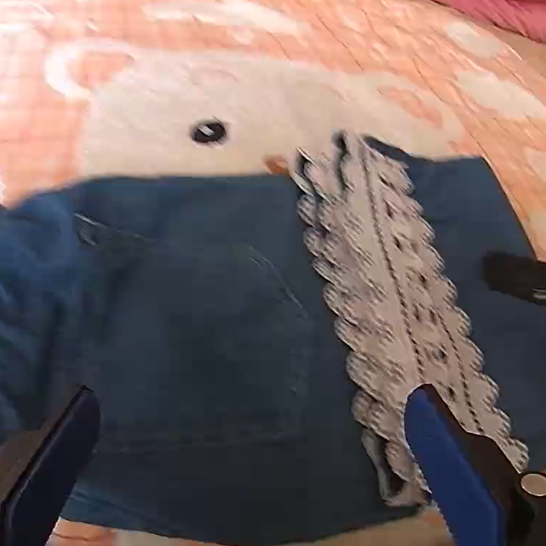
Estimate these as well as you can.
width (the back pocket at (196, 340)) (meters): 0.106
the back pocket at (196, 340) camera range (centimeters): 19.5
